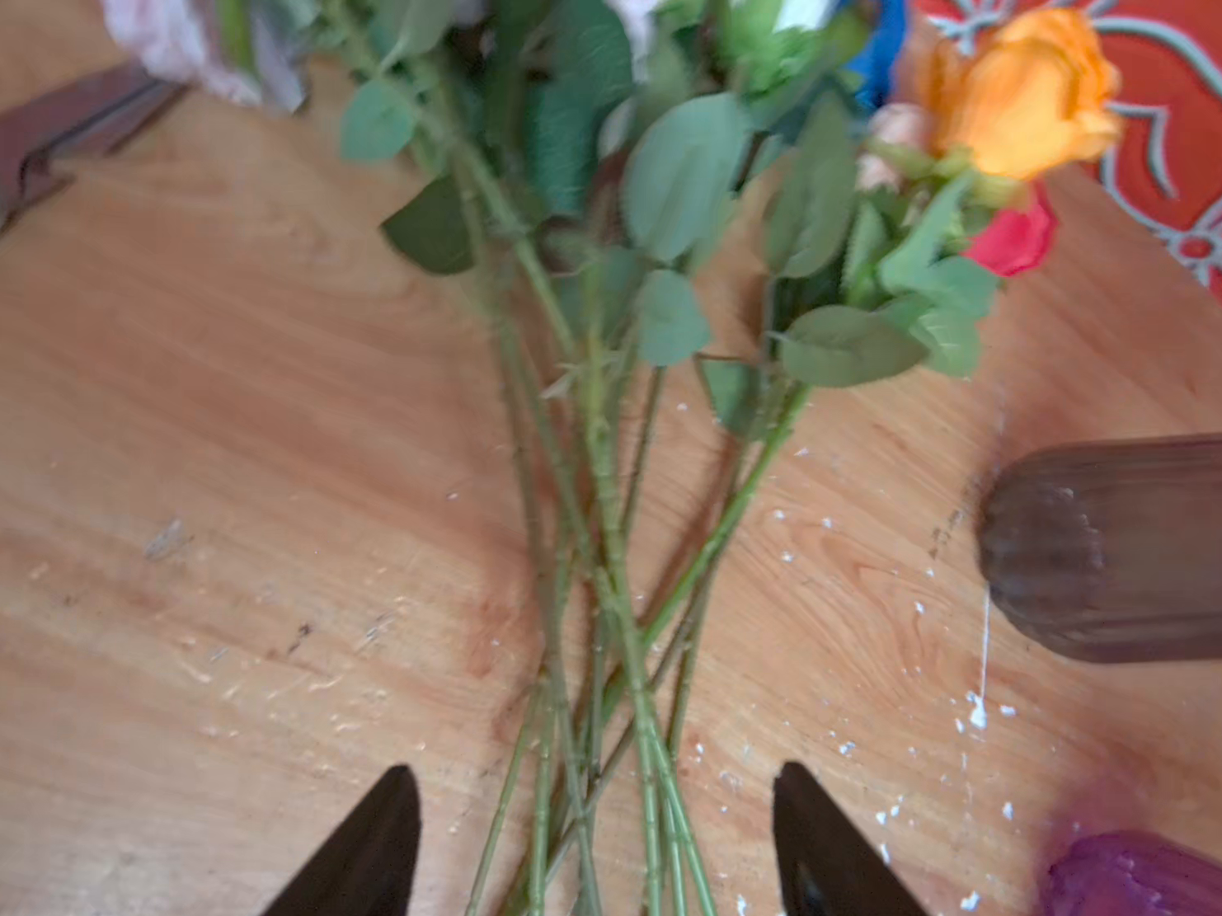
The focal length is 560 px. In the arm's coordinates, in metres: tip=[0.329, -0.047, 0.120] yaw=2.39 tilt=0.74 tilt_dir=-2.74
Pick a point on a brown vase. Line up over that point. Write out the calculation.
Brown vase: at (1191, 547)
Spot straight below the gripper: (476, 695)
Error right in the image ≈ 0.260 m
Error up in the image ≈ 0.047 m
Image right, in the arm's axes = (cos(yaw), sin(yaw)) = (cos(2.39), sin(2.39)) = (-0.731, 0.683)
Image up, in the arm's axes = (-sin(yaw), cos(yaw)) = (-0.683, -0.731)
Move = error right · image right + error up · image up = 0.260 · (-0.731, 0.683) + 0.047 · (-0.683, -0.731) = (-0.222, 0.143) m
New position = tip + move = (0.329, -0.047) + (-0.222, 0.143) = (0.107, 0.096) m
Distance to move = √((-0.222)² + 0.143²) = 0.264 m
Lined up before moving (within 0.02 m)? 0.264 ≥ 0.02, so no
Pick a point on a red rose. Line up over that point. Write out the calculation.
Red rose: at (1009, 249)
Spot straight below the gripper: (476, 695)
Error right in the image ≈ 0.231 m
Error up in the image ≈ 0.179 m
Image right, in the arm's axes = (cos(yaw), sin(yaw)) = (cos(2.39), sin(2.39)) = (-0.731, 0.683)
Image up, in the arm's axes = (-sin(yaw), cos(yaw)) = (-0.683, -0.731)
Move = error right · image right + error up · image up = 0.231 · (-0.731, 0.683) + 0.179 · (-0.683, -0.731) = (-0.291, 0.027) m
New position = tip + move = (0.329, -0.047) + (-0.291, 0.027) = (0.038, -0.020) m
Distance to move = √((-0.291)² + 0.027²) = 0.292 m
Lined up before moving (within 0.02 m)? 0.292 ≥ 0.02, so no
